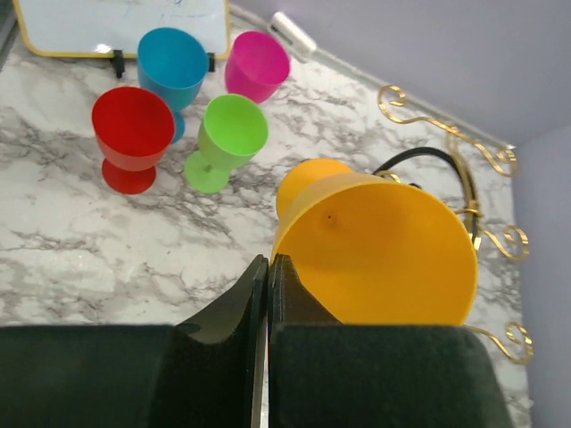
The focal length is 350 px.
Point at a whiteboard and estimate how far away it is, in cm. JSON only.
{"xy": [74, 28], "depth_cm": 48.8}
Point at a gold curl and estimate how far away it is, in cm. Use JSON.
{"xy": [524, 360], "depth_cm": 79.3}
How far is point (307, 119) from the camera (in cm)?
69.1
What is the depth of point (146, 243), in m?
0.509
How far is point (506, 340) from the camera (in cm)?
79.2
